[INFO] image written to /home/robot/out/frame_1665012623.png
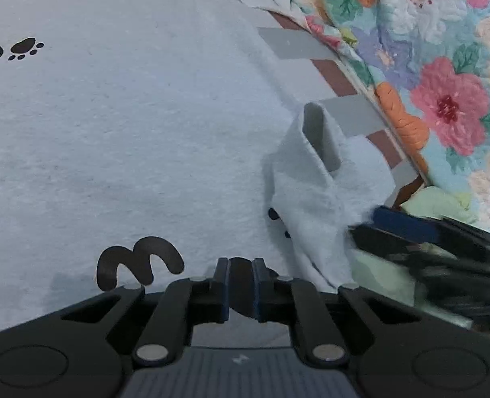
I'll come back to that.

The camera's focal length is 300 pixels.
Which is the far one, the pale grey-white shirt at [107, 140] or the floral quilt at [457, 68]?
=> I think the floral quilt.
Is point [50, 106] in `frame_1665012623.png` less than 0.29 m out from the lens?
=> yes
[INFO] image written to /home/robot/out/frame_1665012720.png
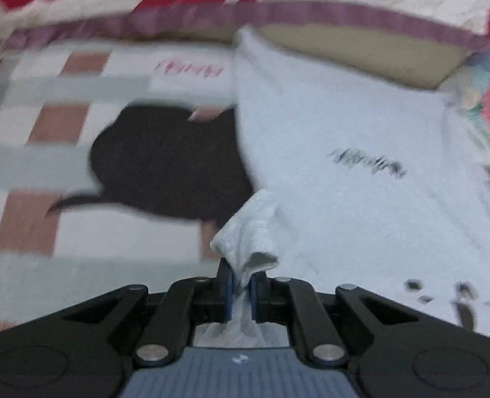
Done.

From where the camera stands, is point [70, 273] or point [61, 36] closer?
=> Point [70, 273] is the nearer one.
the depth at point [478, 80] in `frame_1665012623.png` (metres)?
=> Maybe 0.370 m.
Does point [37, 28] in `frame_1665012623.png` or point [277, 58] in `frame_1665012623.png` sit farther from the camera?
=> Point [277, 58] in `frame_1665012623.png` is further.
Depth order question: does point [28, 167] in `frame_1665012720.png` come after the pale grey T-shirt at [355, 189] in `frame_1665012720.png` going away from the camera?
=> no
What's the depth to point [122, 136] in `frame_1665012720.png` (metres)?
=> Point [122, 136] in `frame_1665012720.png` sits about 0.316 m away.
